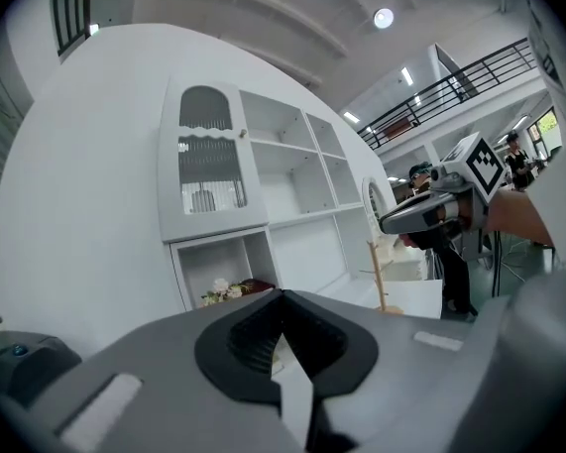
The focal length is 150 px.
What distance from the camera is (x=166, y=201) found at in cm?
30.2

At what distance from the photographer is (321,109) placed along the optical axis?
4.428 feet

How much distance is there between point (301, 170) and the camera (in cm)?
79.6

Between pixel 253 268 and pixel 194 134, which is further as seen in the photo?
pixel 253 268

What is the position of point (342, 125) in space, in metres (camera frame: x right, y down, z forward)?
(0.729, -1.223, 1.535)

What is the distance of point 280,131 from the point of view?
85.7 cm

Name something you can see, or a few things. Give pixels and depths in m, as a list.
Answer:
- book [257,287]: 0.479 m

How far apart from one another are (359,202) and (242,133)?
0.714 m

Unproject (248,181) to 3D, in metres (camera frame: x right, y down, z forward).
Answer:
(-0.105, -0.136, 0.436)

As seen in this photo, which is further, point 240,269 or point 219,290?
point 240,269

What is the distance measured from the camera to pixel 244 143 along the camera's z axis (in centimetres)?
45.3

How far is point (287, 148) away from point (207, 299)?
0.614m

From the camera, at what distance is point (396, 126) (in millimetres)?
2994

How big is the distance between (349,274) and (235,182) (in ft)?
3.119

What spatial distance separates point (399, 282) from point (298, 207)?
0.735 meters

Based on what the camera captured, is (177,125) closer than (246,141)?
Yes

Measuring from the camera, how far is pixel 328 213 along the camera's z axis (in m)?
0.658

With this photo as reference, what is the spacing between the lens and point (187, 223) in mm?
324
